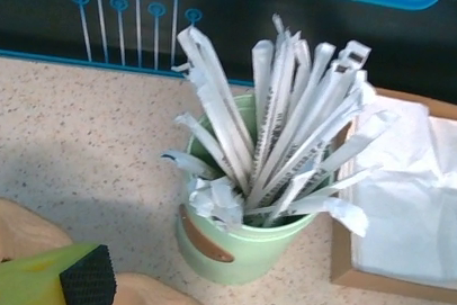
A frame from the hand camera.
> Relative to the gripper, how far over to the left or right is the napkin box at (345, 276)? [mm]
right by 41 mm
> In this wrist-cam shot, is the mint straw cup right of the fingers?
no
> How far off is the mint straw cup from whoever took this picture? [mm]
326 mm
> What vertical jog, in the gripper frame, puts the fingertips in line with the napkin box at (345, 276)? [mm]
down by 245 mm
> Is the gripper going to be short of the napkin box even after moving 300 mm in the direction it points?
no
